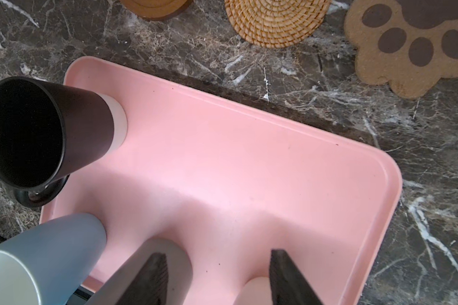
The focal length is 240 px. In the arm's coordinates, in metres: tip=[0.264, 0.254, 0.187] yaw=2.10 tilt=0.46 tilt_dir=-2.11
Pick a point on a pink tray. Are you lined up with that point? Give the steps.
Pink tray: at (220, 177)
Going straight down, the gripper lands at: (253, 166)
Error right in the image ≈ -0.037 m
Error up in the image ≈ -0.014 m
Image right, in the arm's axes = (cos(yaw), sin(yaw)) = (cos(2.10), sin(2.10)) = (-0.505, 0.863)
Image up, in the arm's axes = (-sin(yaw), cos(yaw)) = (-0.863, -0.505)
Move = error right × image right + error up × image up = -0.037 × (-0.505, 0.863) + (-0.014) × (-0.863, -0.505) = (0.031, -0.025) m
New position = tip + move = (0.264, 0.254) + (0.031, -0.025) = (0.295, 0.229) m
Distance to move = √(0.031² + (-0.025)²) = 0.040 m
Lined up (within 0.02 m)? 0.040 ≥ 0.02, so no
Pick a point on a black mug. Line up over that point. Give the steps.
Black mug: at (67, 140)
Going straight down, the gripper lands at: (253, 166)
Error right in the image ≈ -0.140 m
Error up in the image ≈ 0.034 m
Image right, in the arm's axes = (cos(yaw), sin(yaw)) = (cos(2.10), sin(2.10)) = (-0.505, 0.863)
Image up, in the arm's axes = (-sin(yaw), cos(yaw)) = (-0.863, -0.505)
Move = error right × image right + error up × image up = -0.140 × (-0.505, 0.863) + 0.034 × (-0.863, -0.505) = (0.041, -0.138) m
New position = tip + move = (0.264, 0.254) + (0.041, -0.138) = (0.305, 0.116) m
Distance to move = √(0.041² + (-0.138)²) = 0.144 m
Lined up already (within 0.02 m)? 0.144 ≥ 0.02, so no
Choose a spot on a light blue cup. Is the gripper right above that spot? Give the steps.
Light blue cup: at (5, 280)
Going straight down, the gripper lands at: (253, 166)
Error right in the image ≈ -0.230 m
Error up in the image ≈ -0.097 m
Image right, in the arm's axes = (cos(yaw), sin(yaw)) = (cos(2.10), sin(2.10)) = (-0.505, 0.863)
Image up, in the arm's axes = (-sin(yaw), cos(yaw)) = (-0.863, -0.505)
Move = error right × image right + error up × image up = -0.230 × (-0.505, 0.863) + (-0.097) × (-0.863, -0.505) = (0.200, -0.150) m
New position = tip + move = (0.264, 0.254) + (0.200, -0.150) = (0.464, 0.104) m
Distance to move = √(0.200² + (-0.150)²) = 0.250 m
Lined up (within 0.02 m)? 0.250 ≥ 0.02, so no
